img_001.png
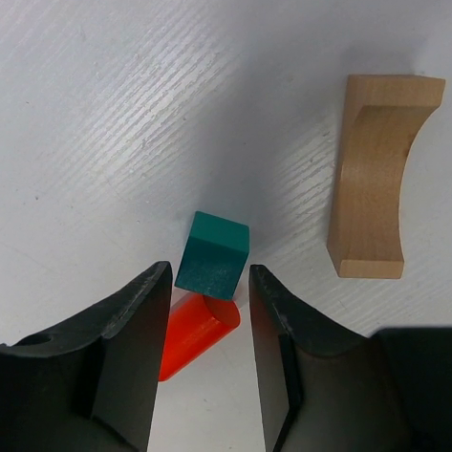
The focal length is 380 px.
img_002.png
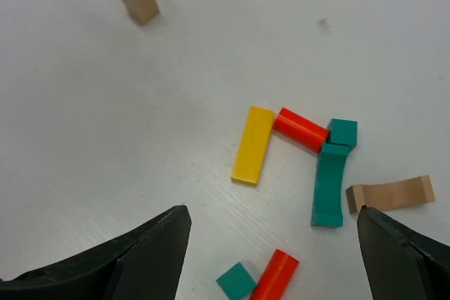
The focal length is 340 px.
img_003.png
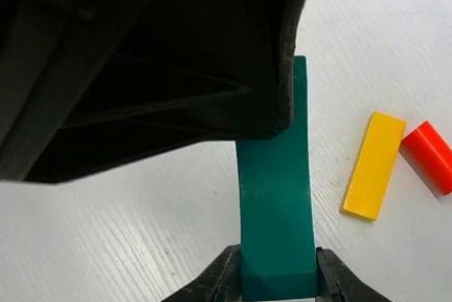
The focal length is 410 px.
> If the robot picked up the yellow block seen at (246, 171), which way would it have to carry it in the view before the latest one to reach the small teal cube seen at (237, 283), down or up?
down
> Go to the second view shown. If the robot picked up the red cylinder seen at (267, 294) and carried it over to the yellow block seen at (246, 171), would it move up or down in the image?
up
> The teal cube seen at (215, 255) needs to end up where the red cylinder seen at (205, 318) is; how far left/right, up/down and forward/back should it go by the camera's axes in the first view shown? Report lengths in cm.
left 0.5 cm, then down 2.9 cm, then forward 1.7 cm
